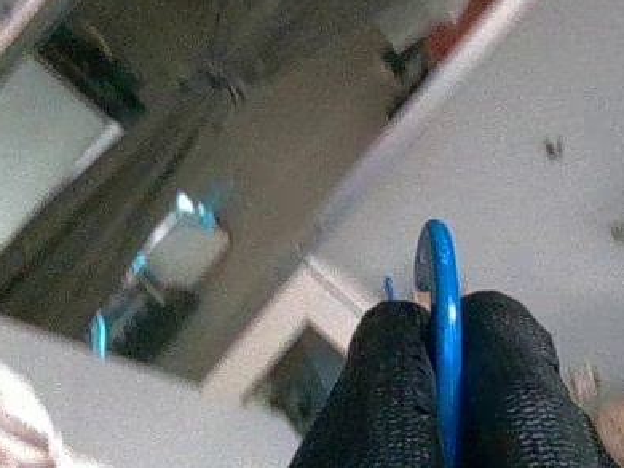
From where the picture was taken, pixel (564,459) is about 2 in away.
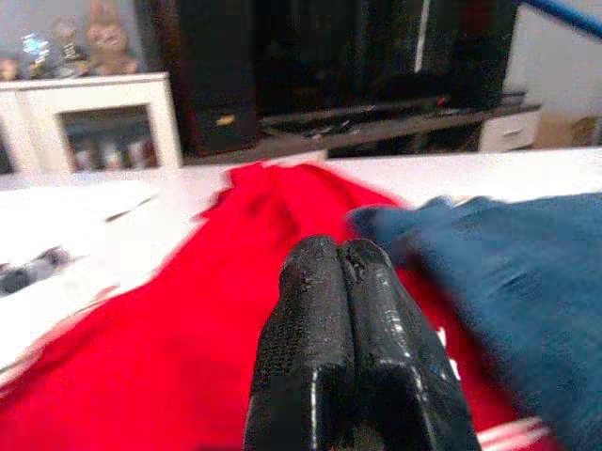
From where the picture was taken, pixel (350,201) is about 17 in away.
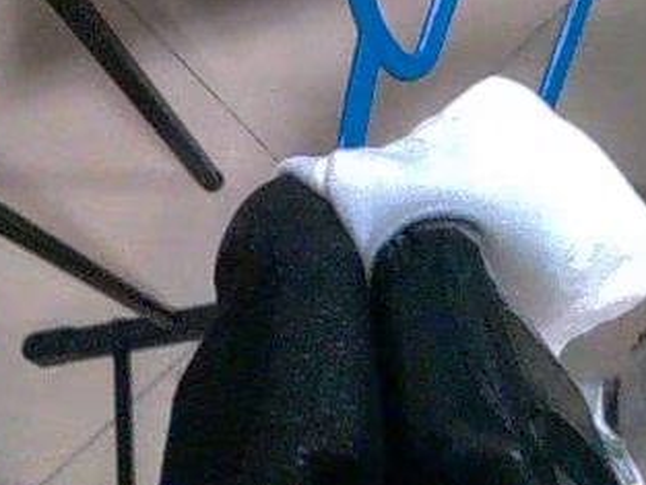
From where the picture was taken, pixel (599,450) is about 3 in away.
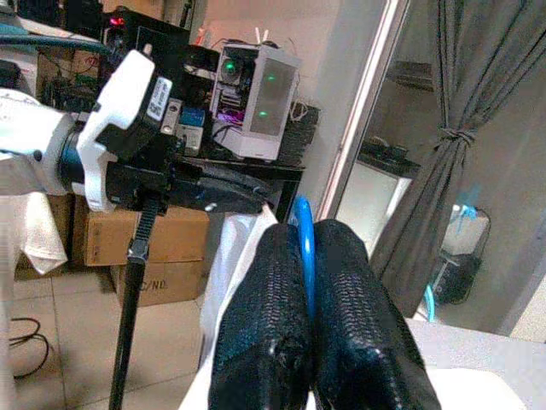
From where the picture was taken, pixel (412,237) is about 51 in away.
